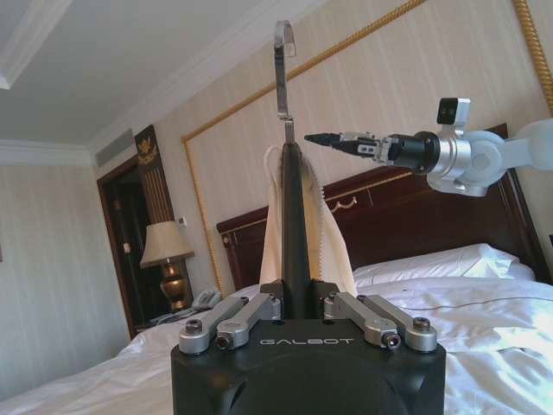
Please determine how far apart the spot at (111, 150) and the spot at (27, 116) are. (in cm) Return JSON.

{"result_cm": 81.6}

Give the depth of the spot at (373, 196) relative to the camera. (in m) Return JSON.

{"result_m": 1.963}

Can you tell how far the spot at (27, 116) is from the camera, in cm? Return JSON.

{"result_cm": 290.0}

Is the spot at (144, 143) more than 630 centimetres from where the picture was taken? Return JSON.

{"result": false}

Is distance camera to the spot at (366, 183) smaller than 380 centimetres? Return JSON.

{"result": true}

